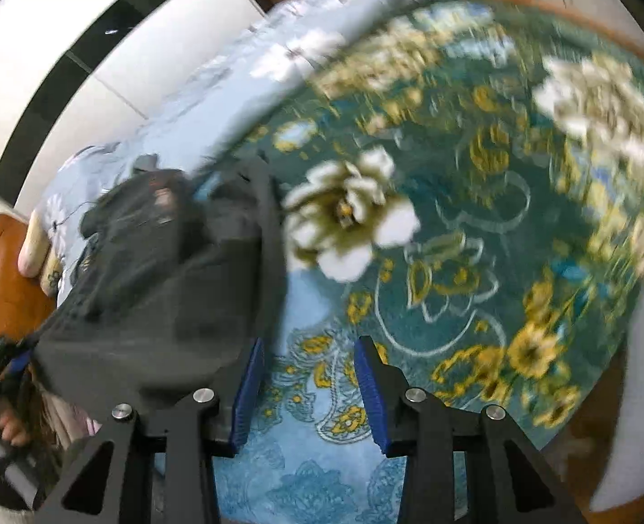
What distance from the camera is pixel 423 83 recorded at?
311mm

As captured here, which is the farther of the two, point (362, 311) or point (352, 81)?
point (352, 81)

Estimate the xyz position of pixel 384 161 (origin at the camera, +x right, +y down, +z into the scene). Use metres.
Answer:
(0.069, -0.110, 0.284)

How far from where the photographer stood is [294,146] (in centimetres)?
37.9

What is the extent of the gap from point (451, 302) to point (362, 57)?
48.6 centimetres

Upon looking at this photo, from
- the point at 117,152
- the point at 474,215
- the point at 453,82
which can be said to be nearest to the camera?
the point at 474,215

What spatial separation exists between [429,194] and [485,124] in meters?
0.119

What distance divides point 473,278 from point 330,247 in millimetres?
137

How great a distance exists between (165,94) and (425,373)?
1.885 meters

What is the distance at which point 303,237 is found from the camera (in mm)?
292

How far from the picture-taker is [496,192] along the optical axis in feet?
0.680

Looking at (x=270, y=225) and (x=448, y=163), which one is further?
(x=270, y=225)

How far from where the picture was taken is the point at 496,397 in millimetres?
150

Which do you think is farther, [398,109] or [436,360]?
[398,109]

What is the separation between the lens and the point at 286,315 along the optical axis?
26.0 centimetres

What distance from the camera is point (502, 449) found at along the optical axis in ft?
0.156

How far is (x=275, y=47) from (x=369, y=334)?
667 mm

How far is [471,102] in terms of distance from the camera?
25.8 centimetres

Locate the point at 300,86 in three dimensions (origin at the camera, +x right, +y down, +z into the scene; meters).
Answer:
(-0.037, -0.339, 0.454)

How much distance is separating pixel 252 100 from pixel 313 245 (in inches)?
14.06

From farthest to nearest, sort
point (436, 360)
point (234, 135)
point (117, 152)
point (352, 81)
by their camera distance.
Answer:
point (117, 152) > point (234, 135) > point (352, 81) > point (436, 360)

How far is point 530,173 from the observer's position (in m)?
0.196

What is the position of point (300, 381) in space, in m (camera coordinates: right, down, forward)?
(-0.018, 0.104, 0.225)
